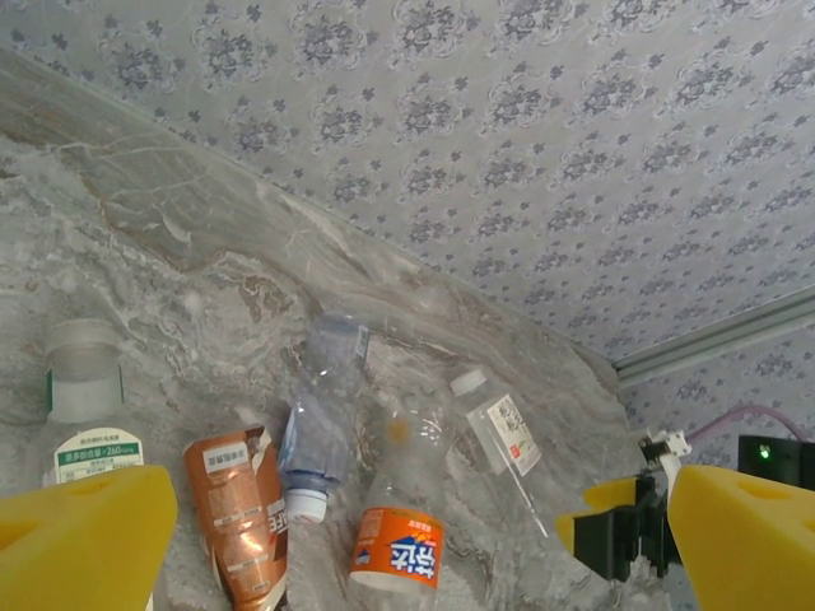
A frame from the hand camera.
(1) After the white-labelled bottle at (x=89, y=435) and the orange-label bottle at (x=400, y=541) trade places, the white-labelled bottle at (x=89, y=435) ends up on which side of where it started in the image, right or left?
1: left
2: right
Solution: 2: right
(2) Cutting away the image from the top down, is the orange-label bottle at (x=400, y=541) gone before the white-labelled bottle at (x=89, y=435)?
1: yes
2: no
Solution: 2: no
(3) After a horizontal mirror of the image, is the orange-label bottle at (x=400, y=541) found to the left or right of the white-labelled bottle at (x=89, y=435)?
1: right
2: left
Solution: 2: left
